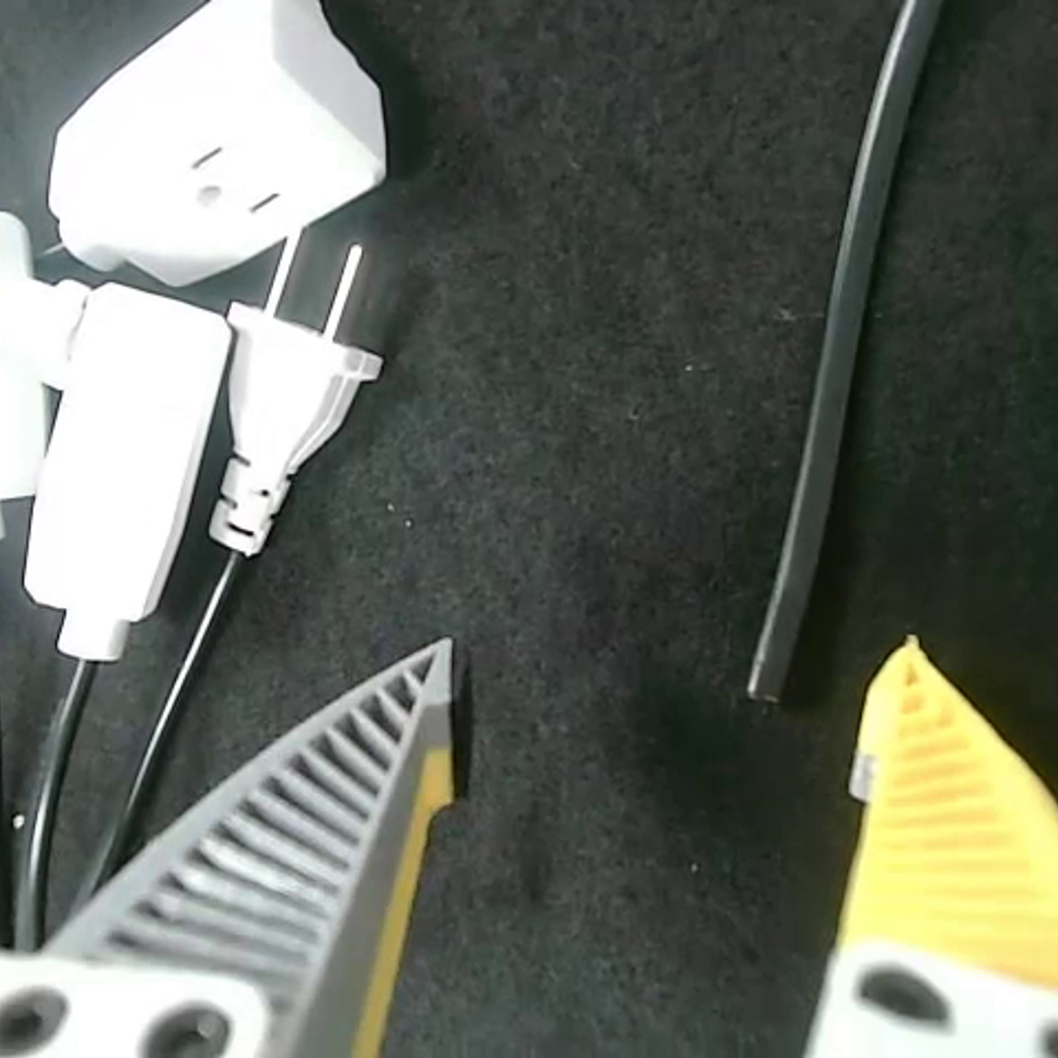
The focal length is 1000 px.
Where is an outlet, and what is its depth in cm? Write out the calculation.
Position in the image: (217, 133)
Opposite edges: (60, 228), (354, 58)
Span in the image = √((354 - 60)² + (228 - 58)²) = 340 px
Real span ≈ 5.7 cm
Depth = focal length × real span / span in the image = 1000 × 5.7 / 340 = 16.8 cm
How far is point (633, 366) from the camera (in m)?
0.151
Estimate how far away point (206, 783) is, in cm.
17.4
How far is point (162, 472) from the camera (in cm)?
15.7
